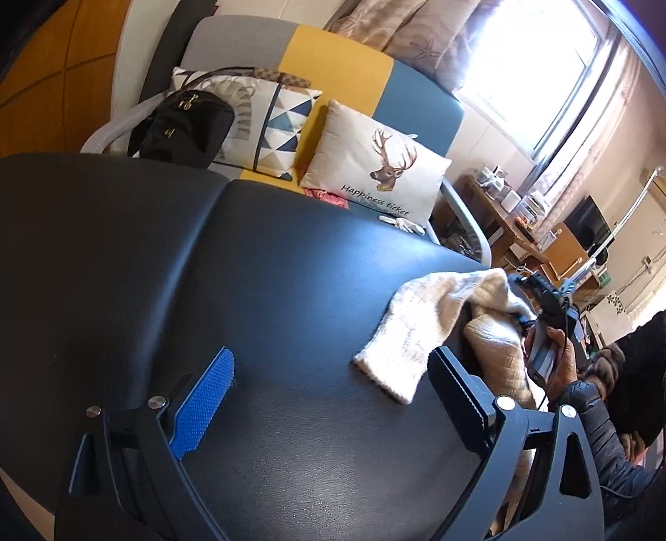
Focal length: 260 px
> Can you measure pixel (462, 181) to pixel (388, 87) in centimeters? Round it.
82 cm
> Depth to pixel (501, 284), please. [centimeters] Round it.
35 cm
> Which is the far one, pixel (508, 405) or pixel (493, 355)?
pixel (493, 355)
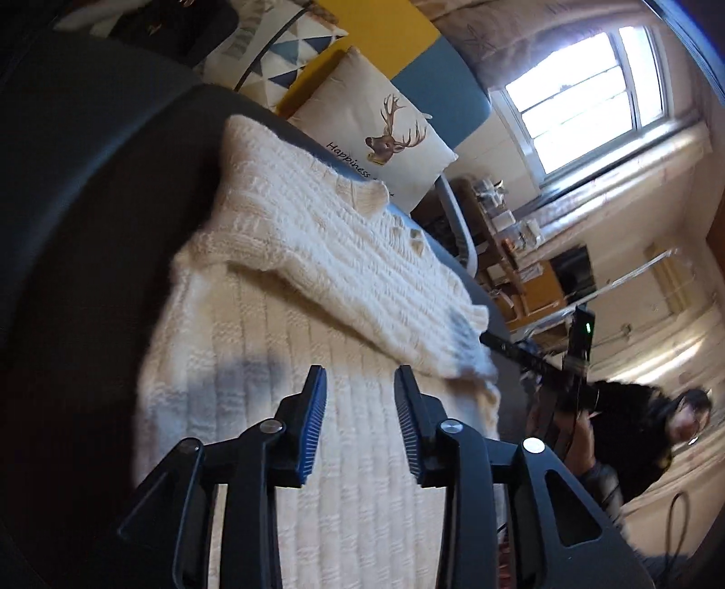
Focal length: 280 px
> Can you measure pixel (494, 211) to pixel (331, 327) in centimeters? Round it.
140 cm
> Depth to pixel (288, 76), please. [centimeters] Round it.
50 cm
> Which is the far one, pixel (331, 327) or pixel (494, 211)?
pixel (494, 211)
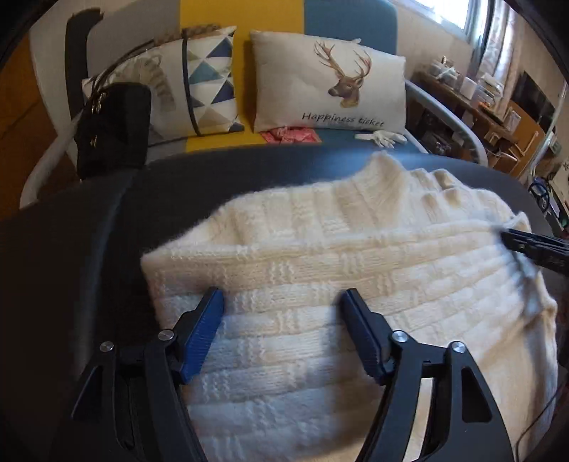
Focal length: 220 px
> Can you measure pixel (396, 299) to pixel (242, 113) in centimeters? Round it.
64 cm
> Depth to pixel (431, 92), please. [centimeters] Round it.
75 cm
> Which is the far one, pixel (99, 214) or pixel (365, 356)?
pixel (99, 214)
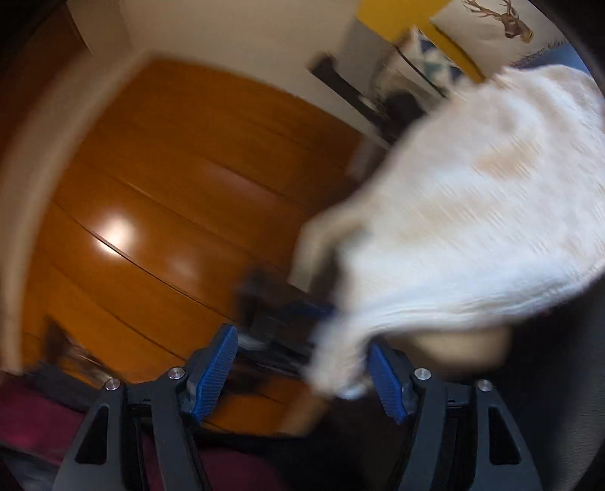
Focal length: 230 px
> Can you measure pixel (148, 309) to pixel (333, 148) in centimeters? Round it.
155 cm
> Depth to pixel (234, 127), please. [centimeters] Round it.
129 cm
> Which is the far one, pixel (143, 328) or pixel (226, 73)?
pixel (226, 73)
